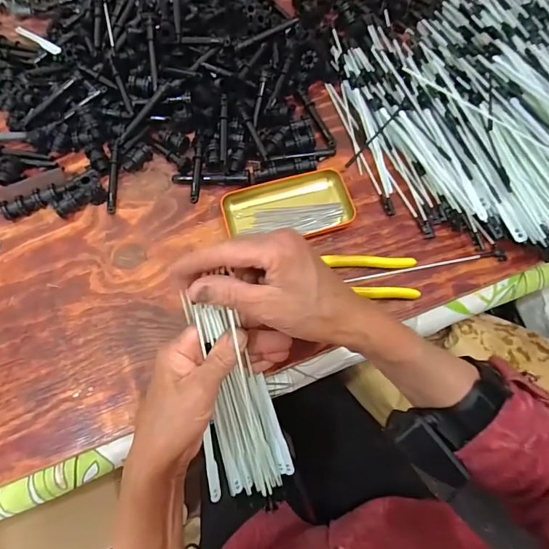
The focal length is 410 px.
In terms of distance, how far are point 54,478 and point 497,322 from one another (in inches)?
21.54

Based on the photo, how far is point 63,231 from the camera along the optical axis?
473mm

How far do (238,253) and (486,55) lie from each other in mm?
389

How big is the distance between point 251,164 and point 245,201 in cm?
5.3

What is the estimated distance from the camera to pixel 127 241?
1.539ft

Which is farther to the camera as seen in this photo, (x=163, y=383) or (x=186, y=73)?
(x=186, y=73)

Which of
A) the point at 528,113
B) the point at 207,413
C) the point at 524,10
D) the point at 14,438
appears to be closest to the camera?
the point at 207,413

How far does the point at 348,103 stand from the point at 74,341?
1.437 ft

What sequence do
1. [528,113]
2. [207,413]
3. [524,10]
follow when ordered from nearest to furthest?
[207,413] → [528,113] → [524,10]

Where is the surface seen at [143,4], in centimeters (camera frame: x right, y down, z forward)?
(-18.5, -38.0, 55.4)

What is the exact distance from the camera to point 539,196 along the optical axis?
0.446 m

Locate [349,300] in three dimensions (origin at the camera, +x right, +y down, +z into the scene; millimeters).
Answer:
(53, 18, 299)

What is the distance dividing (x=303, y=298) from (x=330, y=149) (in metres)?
0.291

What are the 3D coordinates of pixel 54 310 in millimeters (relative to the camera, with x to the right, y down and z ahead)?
(-240, 39, 437)

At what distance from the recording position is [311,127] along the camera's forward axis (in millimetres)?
515

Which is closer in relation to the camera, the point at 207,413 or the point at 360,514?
the point at 207,413

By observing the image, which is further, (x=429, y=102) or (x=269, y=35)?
(x=269, y=35)

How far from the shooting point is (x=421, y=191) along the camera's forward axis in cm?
48.5

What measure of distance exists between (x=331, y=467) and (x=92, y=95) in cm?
62.0

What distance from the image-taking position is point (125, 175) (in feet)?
1.644

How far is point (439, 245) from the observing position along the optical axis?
1.527 feet

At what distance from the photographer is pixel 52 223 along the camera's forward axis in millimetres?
476

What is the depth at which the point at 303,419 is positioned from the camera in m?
0.670
